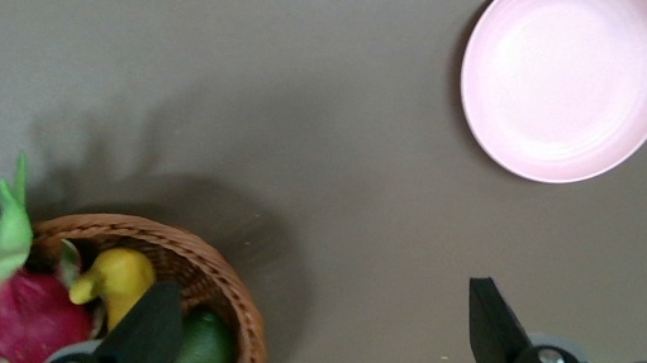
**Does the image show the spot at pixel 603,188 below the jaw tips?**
no

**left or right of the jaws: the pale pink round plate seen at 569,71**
right

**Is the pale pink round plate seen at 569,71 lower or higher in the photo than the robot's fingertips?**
higher

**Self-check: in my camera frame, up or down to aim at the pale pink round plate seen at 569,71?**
up

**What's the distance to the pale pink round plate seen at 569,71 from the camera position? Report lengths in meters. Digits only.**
0.447

